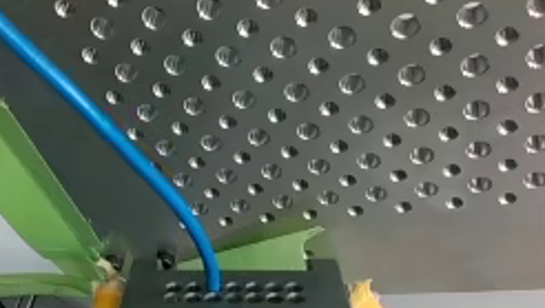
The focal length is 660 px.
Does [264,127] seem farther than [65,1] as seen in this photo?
Yes

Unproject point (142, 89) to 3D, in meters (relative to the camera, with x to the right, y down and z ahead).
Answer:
(-0.049, -0.024, 0.254)

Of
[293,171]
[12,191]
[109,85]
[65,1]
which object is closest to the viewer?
[65,1]

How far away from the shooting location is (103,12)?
23.0cm

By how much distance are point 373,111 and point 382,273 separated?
0.106 meters

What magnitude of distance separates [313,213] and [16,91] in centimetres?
13.6

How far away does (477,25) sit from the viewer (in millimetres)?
221

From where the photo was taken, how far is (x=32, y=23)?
0.236 m

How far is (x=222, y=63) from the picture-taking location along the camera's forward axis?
0.242m

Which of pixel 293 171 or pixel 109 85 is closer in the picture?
pixel 109 85

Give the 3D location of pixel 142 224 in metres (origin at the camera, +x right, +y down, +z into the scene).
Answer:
(-0.063, 0.034, 0.317)

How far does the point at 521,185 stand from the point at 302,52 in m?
0.107

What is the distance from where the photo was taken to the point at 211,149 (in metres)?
0.274

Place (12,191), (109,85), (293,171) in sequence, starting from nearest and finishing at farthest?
(109,85) → (293,171) → (12,191)

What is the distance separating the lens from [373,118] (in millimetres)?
254

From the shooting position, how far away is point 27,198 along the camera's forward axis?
1.018ft

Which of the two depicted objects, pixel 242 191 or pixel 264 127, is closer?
pixel 264 127

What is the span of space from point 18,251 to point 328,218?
17.2cm

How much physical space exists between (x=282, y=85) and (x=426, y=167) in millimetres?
69

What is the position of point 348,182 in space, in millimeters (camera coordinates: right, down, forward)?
(32, 12, 283)

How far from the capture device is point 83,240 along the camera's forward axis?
13.05 inches

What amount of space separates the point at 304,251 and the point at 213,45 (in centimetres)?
11.9

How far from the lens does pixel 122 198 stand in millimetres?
303
